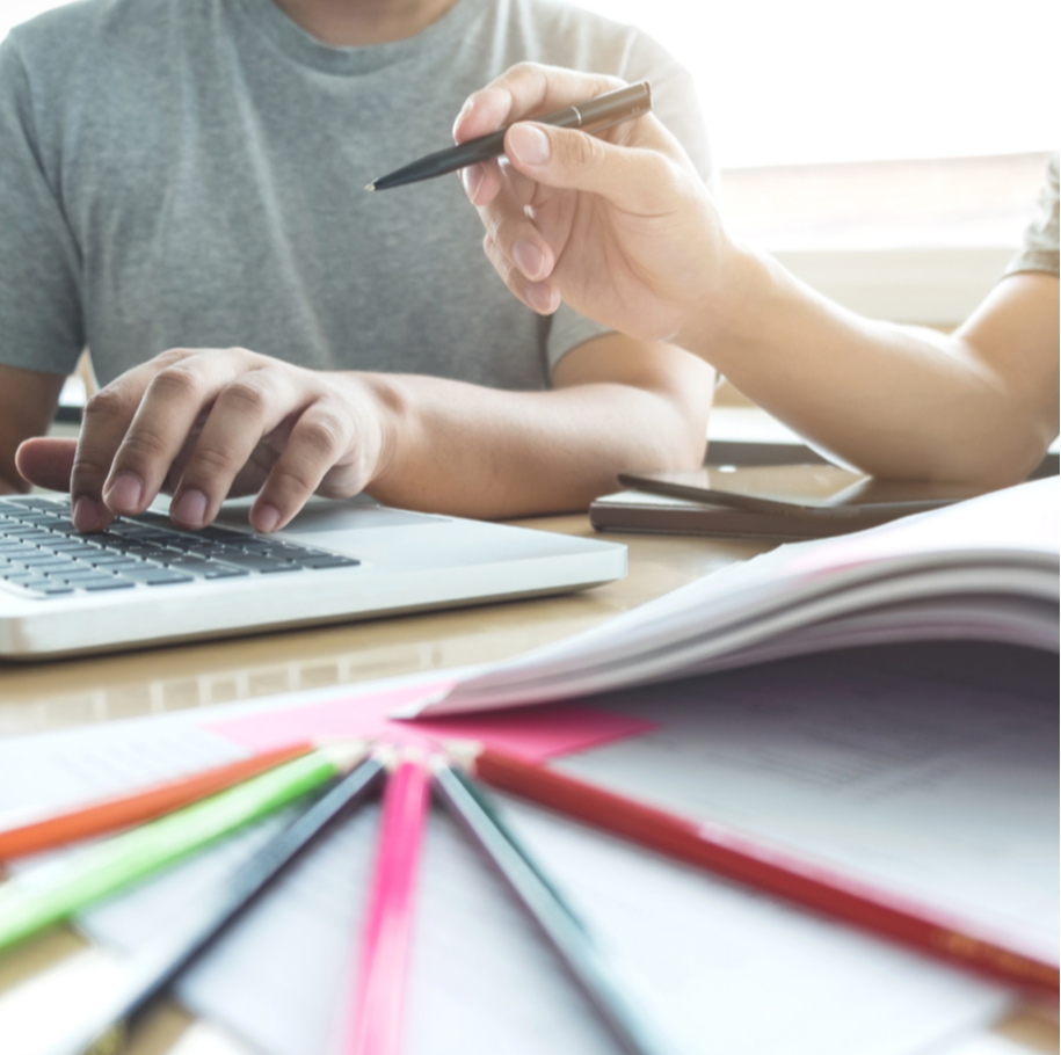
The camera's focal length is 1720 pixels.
Between the stack of paper near (818, 603) and the black pen near (495, 142), the distance is 35.2 cm.
The image puts the stack of paper near (818, 603) at a depth of 47.7 cm.
Of the spot at pixel (533, 819) and the black pen near (495, 142), the one nearer the lens is the spot at pixel (533, 819).
